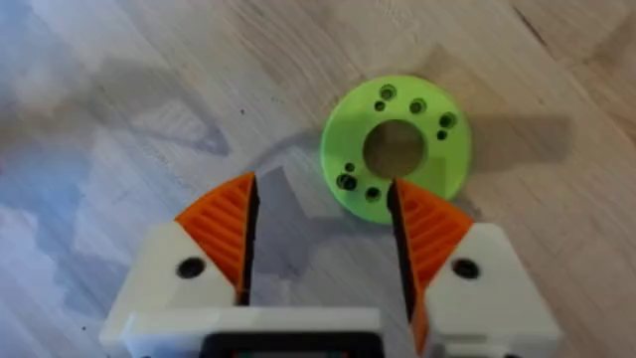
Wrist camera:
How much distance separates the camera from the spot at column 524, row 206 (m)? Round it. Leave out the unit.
0.23
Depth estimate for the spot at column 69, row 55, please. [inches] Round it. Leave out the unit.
10
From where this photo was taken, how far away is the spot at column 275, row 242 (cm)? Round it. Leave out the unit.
25
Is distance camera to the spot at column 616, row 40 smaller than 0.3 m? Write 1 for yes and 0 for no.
1
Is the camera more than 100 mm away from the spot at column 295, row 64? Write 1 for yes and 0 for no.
1
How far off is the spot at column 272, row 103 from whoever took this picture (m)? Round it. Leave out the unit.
0.24
